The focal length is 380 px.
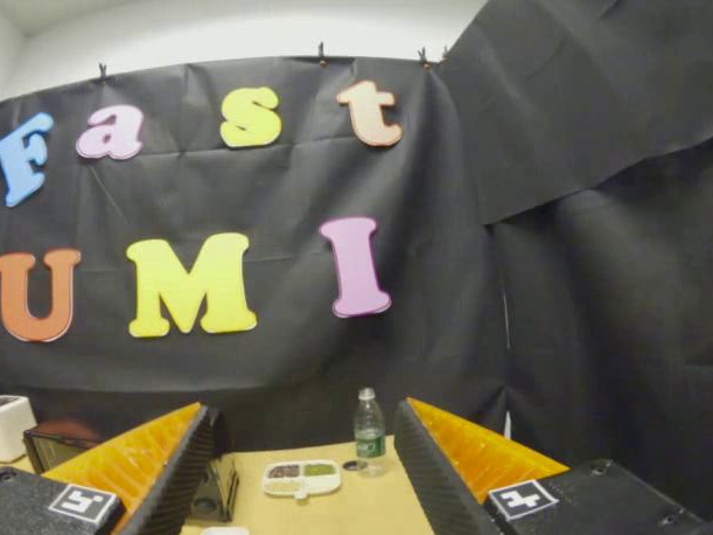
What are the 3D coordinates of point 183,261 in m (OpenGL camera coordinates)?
(-0.469, 0.019, -0.945)

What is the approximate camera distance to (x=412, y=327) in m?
1.073

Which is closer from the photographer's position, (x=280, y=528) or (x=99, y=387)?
(x=280, y=528)

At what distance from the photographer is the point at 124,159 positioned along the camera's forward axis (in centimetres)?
93.3

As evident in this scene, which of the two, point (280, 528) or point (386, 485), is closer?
point (280, 528)

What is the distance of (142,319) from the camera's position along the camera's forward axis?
34.50 inches

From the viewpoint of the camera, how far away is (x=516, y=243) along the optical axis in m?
0.987

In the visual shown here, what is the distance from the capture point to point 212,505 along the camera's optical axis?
446 millimetres

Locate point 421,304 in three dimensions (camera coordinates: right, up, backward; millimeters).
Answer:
(195, -122, -1092)

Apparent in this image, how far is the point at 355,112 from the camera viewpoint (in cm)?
113.3

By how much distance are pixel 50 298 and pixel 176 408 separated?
505 mm

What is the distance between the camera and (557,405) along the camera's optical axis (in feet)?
2.581

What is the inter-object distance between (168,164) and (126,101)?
1.127 feet

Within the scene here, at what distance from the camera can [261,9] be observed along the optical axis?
1402 mm

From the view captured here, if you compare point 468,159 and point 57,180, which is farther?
point 468,159

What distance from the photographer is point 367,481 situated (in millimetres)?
645

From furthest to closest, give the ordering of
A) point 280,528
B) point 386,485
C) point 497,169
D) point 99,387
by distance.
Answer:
1. point 497,169
2. point 99,387
3. point 386,485
4. point 280,528

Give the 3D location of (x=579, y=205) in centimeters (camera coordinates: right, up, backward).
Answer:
(50.1, 14.9, -71.6)

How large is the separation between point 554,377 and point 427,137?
0.904m

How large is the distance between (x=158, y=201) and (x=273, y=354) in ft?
1.941

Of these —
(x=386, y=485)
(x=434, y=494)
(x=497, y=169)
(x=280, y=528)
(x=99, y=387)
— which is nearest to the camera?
(x=434, y=494)

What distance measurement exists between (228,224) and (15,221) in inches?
27.24

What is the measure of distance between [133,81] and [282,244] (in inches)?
33.58
